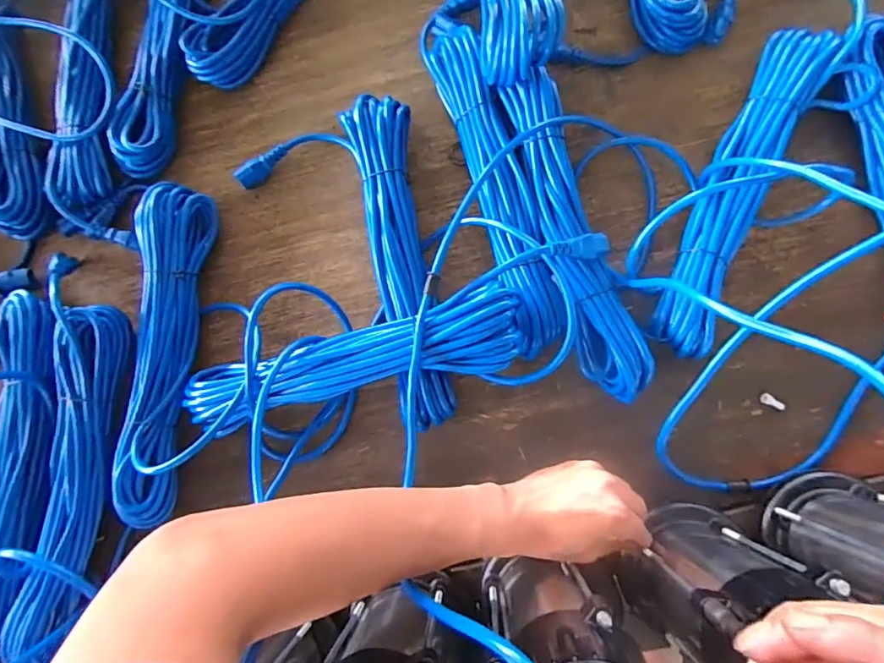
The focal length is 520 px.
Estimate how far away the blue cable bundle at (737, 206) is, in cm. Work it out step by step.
Opposite edges: (809, 30), (670, 346)
Physical size ~ 33.3 cm
Size in pixels = sqrt((809 - 670)**2 + (346 - 30)**2) = 345 px
Depth = focal length * physical size / size in pixels = 520 * 33.3 / 345 = 50.2 cm
